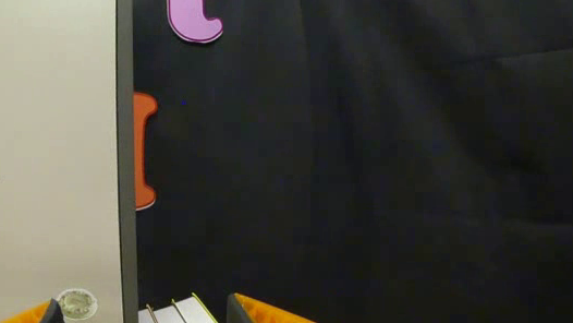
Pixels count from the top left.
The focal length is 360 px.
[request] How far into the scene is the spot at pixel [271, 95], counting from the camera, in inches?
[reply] 38.9 inches
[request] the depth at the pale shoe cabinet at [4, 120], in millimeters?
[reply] 230 millimeters
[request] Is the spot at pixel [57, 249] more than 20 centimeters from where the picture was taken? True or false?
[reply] true
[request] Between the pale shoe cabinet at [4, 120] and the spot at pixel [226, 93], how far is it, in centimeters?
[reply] 71.2 centimeters
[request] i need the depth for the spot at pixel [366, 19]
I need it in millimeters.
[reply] 931 millimeters
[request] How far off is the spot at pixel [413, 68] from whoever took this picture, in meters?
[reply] 0.841 meters
